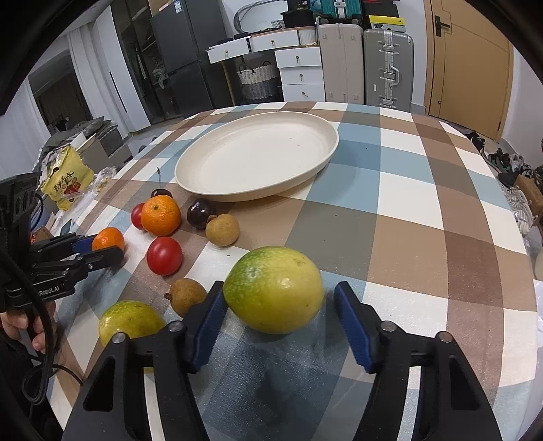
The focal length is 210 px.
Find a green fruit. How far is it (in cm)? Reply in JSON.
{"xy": [274, 290], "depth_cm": 11.2}
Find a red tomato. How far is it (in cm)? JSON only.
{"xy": [165, 254], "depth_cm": 18.2}
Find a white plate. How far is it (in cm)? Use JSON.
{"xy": [255, 156], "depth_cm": 31.4}
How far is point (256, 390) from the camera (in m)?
0.122
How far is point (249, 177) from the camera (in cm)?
28.0
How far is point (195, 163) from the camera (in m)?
0.312
